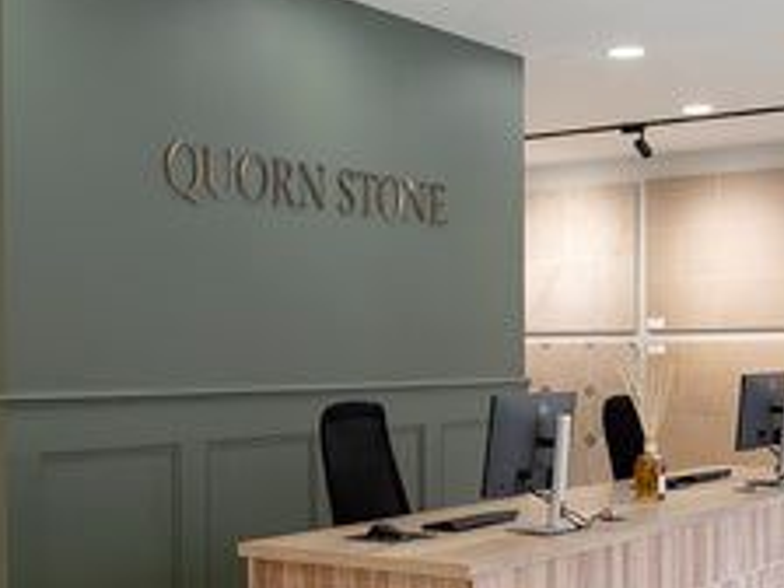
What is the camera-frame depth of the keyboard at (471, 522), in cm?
446.5
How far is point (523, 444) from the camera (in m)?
4.492
